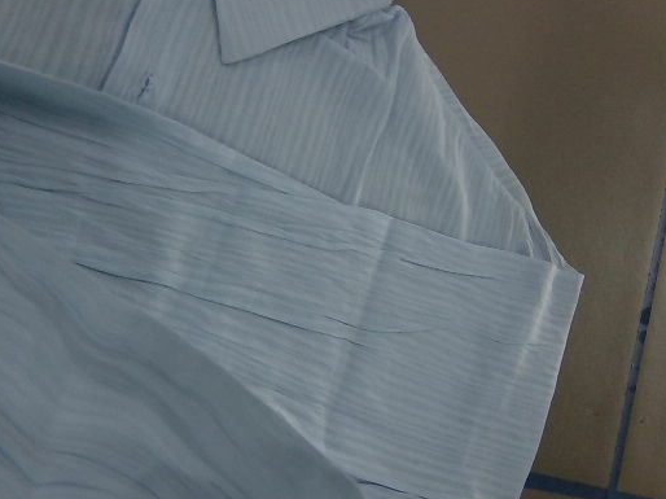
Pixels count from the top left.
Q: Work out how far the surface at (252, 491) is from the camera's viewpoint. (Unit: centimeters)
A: 20.4 cm.
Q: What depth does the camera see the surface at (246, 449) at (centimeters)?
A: 20.5 cm.
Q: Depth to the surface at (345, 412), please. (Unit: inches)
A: 11.6 in.
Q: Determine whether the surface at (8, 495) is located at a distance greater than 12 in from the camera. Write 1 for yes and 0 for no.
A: 0
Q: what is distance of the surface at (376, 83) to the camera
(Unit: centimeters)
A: 30.8 cm.
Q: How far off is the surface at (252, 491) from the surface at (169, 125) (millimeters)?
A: 146 mm.
